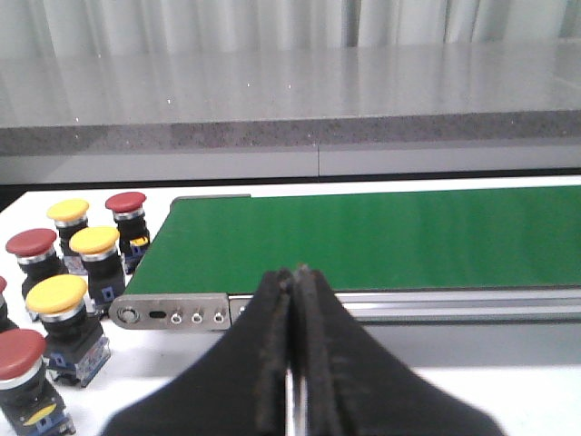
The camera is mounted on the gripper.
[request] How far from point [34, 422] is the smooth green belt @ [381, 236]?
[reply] Approx. 10.6 inches.
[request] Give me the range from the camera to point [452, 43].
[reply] Approx. 43.3 inches.
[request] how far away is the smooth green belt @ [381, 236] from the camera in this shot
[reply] Approx. 14.5 inches.
